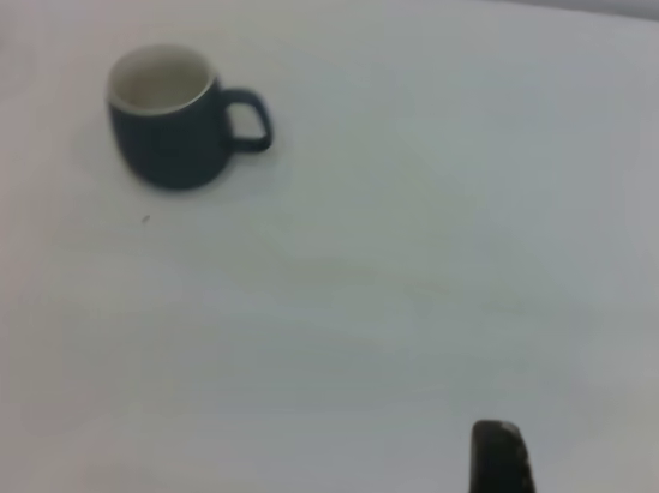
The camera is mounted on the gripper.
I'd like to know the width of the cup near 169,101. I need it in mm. From the image, the width of the cup near 169,101 is estimated at 98 millimetres.
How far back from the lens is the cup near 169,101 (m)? The distance between the lens and the cup near 169,101 is 0.574 metres.
